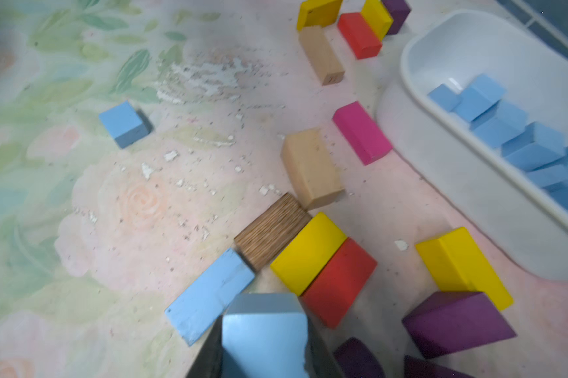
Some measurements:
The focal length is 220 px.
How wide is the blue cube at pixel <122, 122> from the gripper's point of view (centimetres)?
roughly 3 cm
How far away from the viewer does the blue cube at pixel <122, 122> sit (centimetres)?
roughly 20 cm
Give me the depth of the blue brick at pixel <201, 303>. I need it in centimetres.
roughly 15 cm
